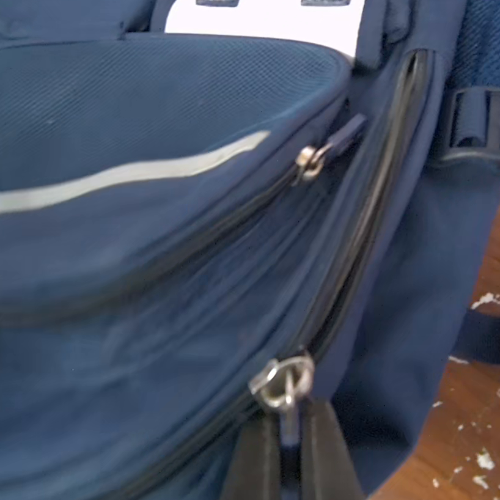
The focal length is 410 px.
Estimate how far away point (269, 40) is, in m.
0.141
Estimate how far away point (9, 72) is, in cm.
16.5
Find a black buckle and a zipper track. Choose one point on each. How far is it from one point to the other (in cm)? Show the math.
Black buckle: pixel (491, 126), depth ~ 15.1 cm
Zipper track: pixel (226, 417), depth ~ 9.9 cm
Gap in the image plane ~ 11.8 cm
Depth gap = 15.1 - 9.9 = 5.2 cm
Total distance = sqrt(gap in the image plane**2 + depth gap**2) = sqrt(11.8**2 + 5.2**2) = 12.9 cm
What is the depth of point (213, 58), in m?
0.140
